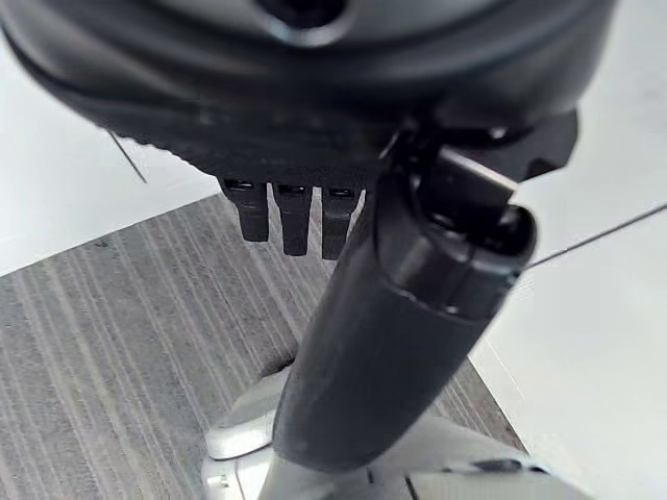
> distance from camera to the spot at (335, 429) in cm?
8.0 cm.
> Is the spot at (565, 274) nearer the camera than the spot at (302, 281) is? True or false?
True.
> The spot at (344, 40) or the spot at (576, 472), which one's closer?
The spot at (344, 40).
